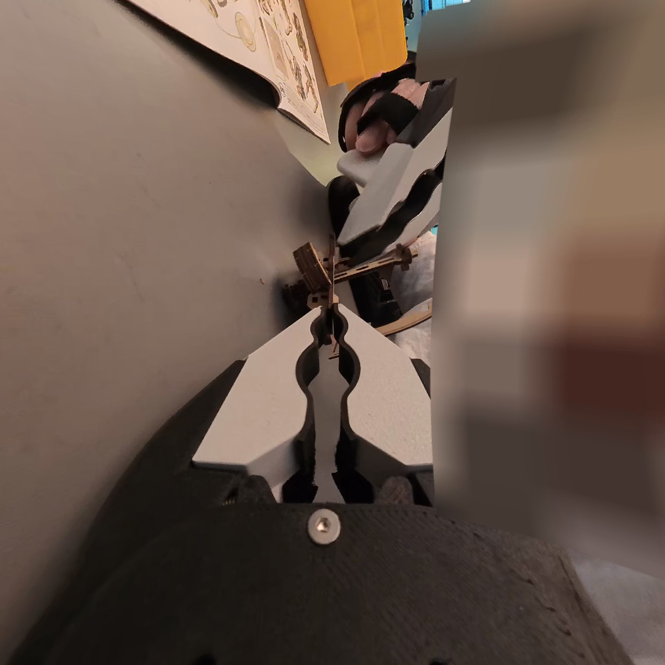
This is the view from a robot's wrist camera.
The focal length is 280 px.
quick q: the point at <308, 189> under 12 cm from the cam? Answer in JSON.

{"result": false}

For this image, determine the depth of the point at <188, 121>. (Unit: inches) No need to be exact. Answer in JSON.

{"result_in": 5}

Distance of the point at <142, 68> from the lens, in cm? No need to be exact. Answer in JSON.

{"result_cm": 10}

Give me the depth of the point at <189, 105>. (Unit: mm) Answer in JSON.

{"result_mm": 117}

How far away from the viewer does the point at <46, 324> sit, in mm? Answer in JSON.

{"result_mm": 63}

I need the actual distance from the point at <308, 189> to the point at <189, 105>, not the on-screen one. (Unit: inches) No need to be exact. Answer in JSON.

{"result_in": 5}

